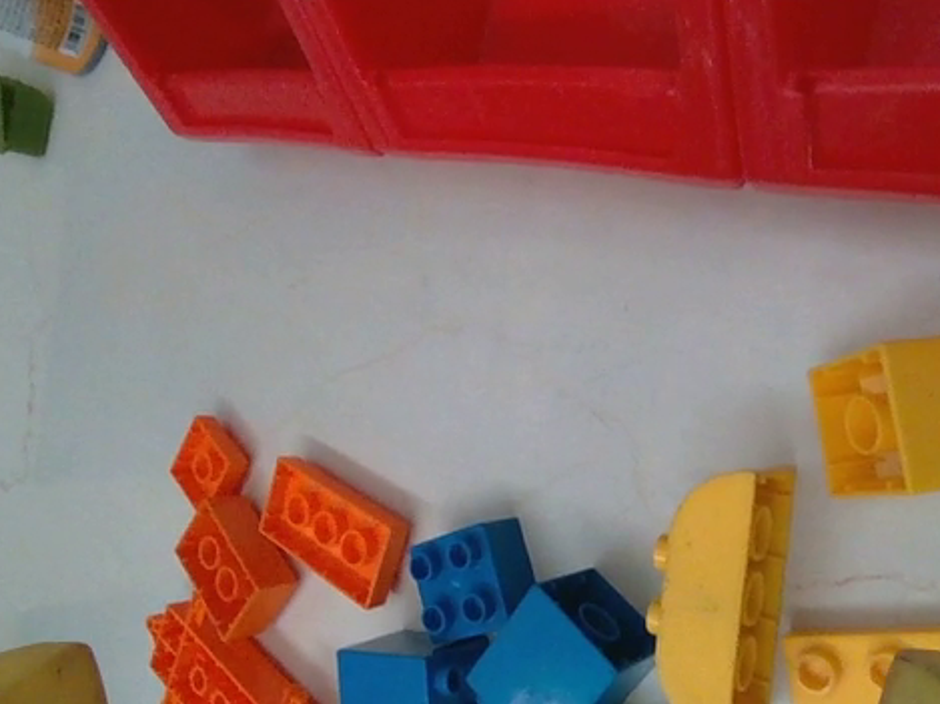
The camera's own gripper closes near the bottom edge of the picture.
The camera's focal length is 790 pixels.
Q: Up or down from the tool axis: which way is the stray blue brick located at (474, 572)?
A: In the end effector's frame, the vertical direction toward the stray blue brick located at (474, 572) is down.
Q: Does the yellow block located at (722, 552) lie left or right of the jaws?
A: That's right.
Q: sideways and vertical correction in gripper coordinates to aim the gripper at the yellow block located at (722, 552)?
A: Aligning the claw with the yellow block located at (722, 552) in gripper coordinates takes 5.3 cm to the right and 3.8 cm down.
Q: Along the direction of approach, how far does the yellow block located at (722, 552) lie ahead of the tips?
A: 7.6 cm in the pointing direction.
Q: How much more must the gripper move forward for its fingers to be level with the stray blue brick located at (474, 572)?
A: The stray blue brick located at (474, 572) is 12.0 cm ahead.
